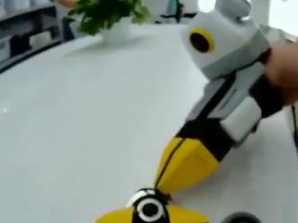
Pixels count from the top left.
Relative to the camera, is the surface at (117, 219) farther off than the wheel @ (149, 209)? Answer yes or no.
No
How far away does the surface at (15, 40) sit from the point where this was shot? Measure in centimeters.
147.9 centimeters
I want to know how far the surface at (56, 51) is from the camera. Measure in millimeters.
819 millimeters
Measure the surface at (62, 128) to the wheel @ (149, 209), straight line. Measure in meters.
0.187 meters
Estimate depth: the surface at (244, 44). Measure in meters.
0.118 meters
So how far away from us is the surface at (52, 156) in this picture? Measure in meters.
0.187 meters
